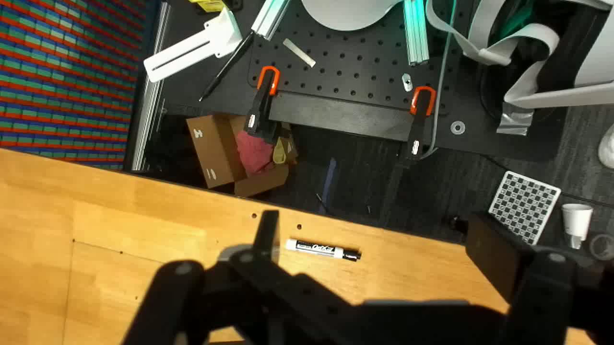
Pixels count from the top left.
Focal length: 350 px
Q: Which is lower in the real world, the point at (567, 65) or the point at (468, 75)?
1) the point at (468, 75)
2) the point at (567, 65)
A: 1)
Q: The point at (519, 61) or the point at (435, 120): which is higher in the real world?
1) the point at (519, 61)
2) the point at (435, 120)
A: 1)
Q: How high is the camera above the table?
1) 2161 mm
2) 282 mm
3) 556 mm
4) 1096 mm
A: 3)
